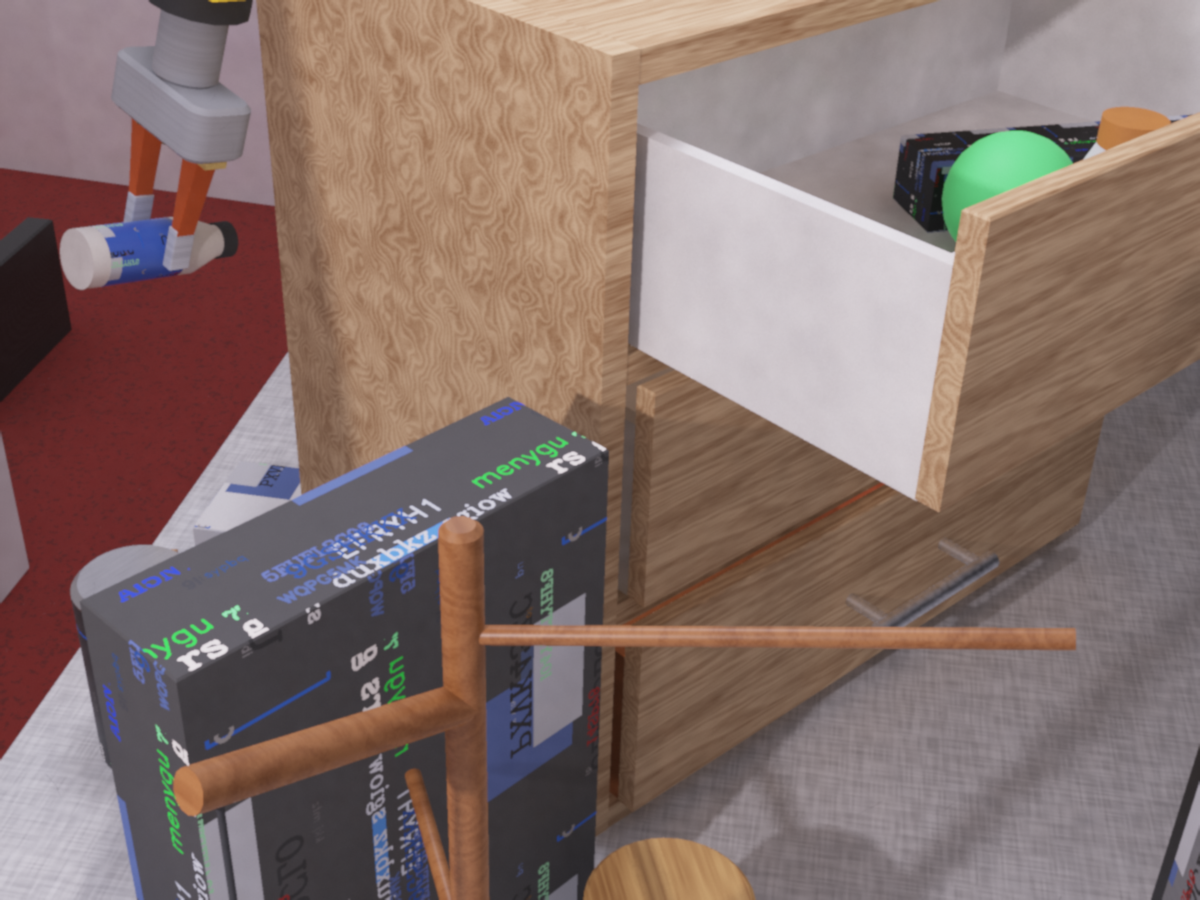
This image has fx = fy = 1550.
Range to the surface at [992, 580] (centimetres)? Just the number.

105.7

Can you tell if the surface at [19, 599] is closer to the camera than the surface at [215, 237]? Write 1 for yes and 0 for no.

0

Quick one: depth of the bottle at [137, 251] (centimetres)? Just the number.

120.1

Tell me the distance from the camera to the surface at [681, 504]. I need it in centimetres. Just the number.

75.2

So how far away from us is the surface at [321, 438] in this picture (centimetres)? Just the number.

91.9

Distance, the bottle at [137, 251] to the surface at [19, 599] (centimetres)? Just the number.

138.9

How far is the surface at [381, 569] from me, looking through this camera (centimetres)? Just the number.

54.8

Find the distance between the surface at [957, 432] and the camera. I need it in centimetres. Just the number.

57.8

